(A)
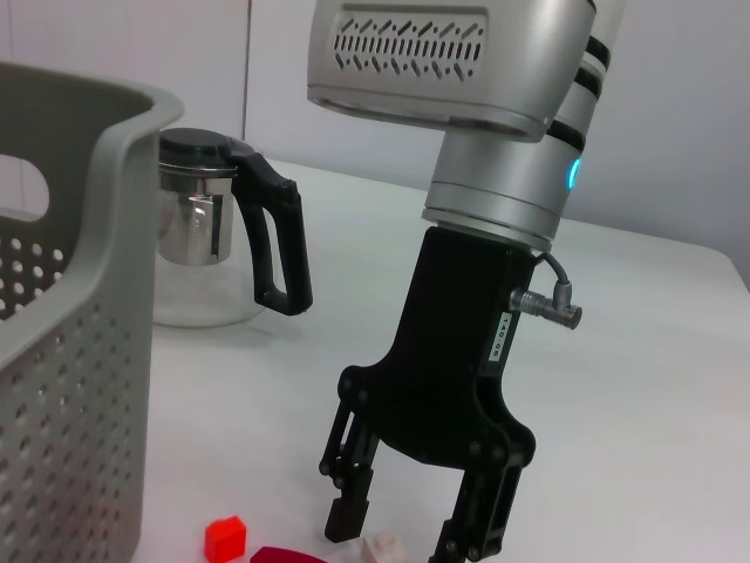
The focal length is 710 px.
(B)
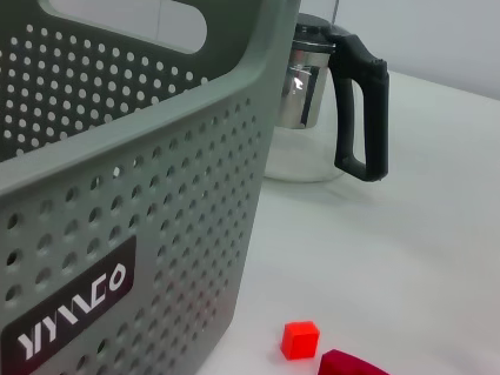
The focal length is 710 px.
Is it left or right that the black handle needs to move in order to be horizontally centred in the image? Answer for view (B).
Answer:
Left
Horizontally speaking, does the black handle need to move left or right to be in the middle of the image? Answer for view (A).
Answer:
Right
